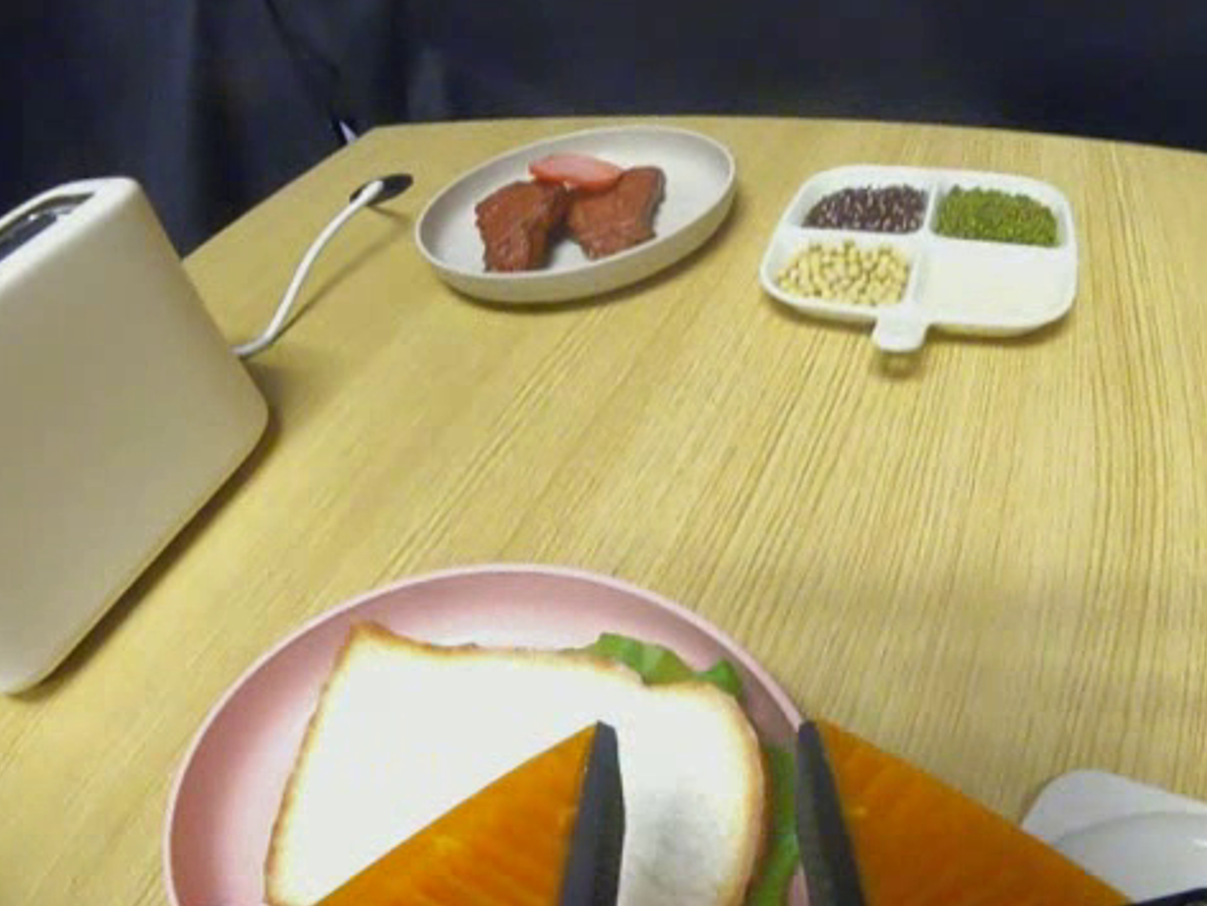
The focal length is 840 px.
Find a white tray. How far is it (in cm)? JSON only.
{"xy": [988, 292], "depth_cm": 37.5}
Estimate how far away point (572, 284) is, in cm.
42.0
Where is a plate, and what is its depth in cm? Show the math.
Pixel: (636, 144)
Edges: (423, 253), (733, 176)
Apparent span = sqrt((733 - 423)**2 + (253 - 176)**2) = 319 px
Actual span ~ 20.0 cm
Depth = focal length * actual span / apparent span = 840 * 20.0 / 319 = 52.7 cm
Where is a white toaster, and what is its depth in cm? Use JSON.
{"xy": [24, 419], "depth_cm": 24.0}
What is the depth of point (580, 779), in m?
0.12
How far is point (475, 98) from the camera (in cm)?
85.3
